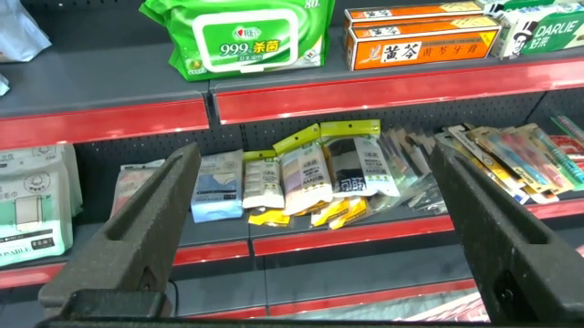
In the robot's view, is the white pack seen at x=262, y=189 narrower than 0.2m?
=> yes
Camera-relative depth: does the green wipes pack seen at x=235, y=36 move closer or farther to get to the white pack seen at x=262, y=189?
=> farther
When the white pack seen at x=262, y=189 is moved to the green wipes pack seen at x=235, y=36, is the motion up or down in the image?
=> up
